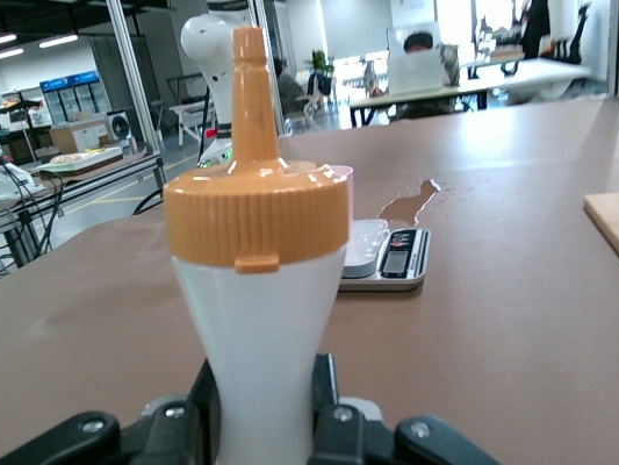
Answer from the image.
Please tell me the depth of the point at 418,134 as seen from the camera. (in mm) 1353 mm
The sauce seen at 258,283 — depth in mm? 108 mm
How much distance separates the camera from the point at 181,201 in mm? 107 mm
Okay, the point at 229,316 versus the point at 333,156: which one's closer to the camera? The point at 229,316
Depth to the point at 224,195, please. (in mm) 103 mm
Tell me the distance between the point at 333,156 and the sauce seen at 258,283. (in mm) 1152 mm
